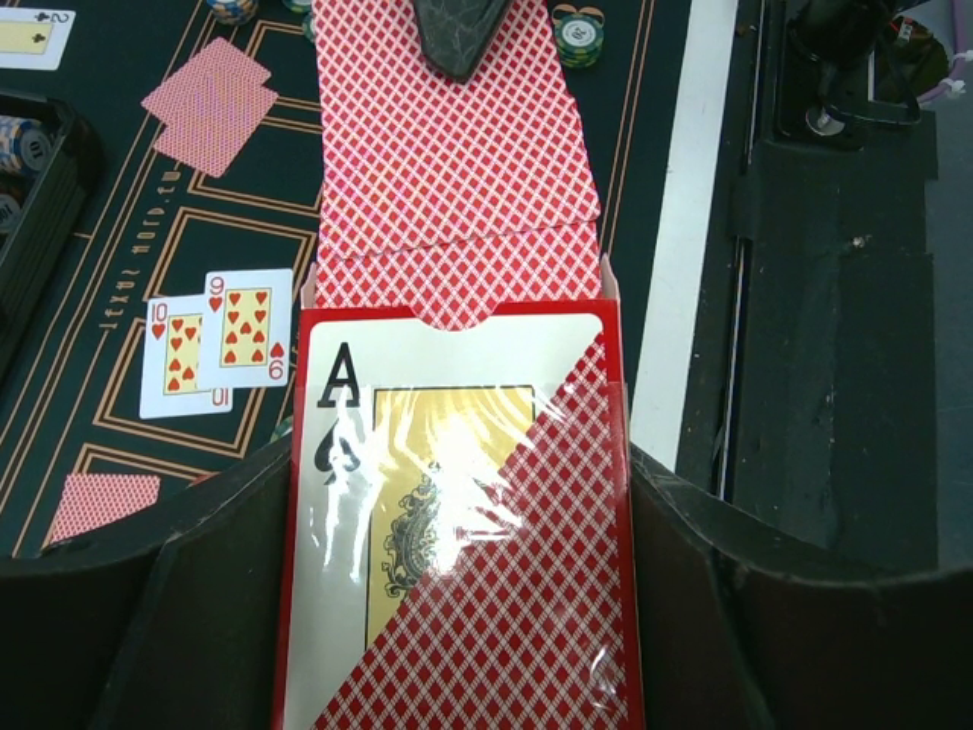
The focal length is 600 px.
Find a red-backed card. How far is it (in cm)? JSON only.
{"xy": [437, 160], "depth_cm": 14.0}
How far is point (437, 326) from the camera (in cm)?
12.3
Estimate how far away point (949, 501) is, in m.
0.39
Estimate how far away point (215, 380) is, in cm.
40.8
